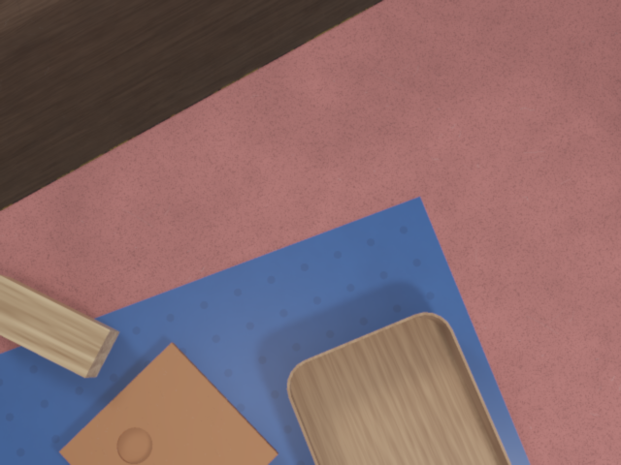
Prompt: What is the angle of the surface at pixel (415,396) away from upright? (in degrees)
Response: 90 degrees

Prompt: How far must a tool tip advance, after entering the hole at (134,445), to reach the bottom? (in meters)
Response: 0.004m

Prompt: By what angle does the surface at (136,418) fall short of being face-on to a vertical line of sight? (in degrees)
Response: 0 degrees

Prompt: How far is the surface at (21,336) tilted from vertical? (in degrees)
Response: 90 degrees

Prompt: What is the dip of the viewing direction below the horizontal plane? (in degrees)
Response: 81 degrees

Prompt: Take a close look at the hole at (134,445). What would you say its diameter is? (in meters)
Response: 0.030m

